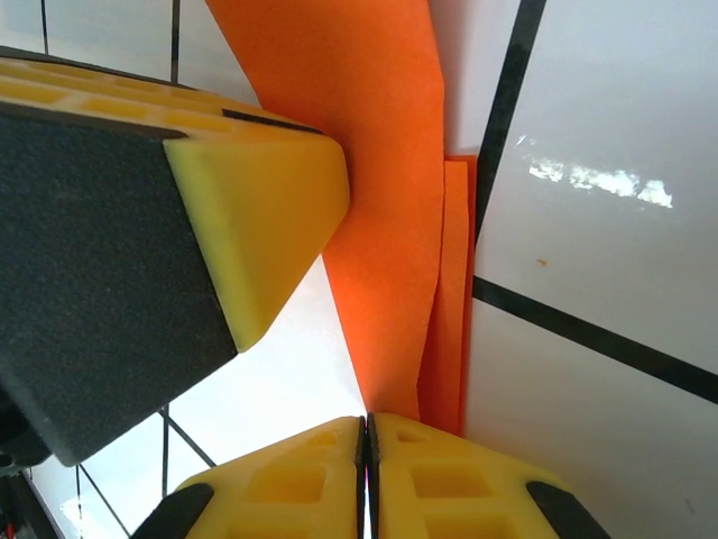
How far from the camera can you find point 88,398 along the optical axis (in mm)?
67

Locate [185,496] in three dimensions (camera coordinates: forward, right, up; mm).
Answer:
(61, -24, -31)

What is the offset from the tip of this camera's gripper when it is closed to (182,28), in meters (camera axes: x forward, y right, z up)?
(0.028, -0.051, 0.102)

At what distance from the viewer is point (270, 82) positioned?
9.6cm

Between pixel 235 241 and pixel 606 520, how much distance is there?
0.248ft

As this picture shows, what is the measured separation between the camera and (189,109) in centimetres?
7.9

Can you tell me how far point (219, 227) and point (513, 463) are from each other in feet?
0.185

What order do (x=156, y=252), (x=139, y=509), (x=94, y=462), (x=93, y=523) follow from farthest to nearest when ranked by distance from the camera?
(x=93, y=523)
(x=94, y=462)
(x=139, y=509)
(x=156, y=252)

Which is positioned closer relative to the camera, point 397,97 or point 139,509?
point 397,97

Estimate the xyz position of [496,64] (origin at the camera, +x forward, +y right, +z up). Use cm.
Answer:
(7.1, 2.2, 3.4)

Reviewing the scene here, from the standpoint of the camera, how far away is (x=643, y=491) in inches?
2.71

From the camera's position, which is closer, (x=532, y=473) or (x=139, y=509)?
(x=532, y=473)

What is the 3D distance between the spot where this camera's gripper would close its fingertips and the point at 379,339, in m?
0.021

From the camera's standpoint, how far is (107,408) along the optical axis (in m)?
0.069

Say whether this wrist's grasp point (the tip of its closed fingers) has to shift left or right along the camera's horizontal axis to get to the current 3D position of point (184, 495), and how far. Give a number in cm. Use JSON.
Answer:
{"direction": "left", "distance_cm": 2.6}

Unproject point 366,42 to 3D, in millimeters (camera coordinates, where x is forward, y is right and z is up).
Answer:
(80, 1, 42)

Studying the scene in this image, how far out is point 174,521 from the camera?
5.5 cm

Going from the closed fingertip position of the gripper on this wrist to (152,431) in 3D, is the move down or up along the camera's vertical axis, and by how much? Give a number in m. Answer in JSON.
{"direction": "down", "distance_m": 0.032}

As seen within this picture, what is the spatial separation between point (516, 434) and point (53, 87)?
9.6cm

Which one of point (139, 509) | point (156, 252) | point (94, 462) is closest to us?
point (156, 252)

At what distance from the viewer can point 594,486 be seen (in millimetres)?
74

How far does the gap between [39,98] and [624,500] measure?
0.106m

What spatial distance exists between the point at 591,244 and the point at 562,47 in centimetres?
2.9

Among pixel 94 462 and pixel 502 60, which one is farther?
pixel 94 462

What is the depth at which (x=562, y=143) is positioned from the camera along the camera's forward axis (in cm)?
6.7

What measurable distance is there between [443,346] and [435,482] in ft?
0.080

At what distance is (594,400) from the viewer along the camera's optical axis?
0.071 meters
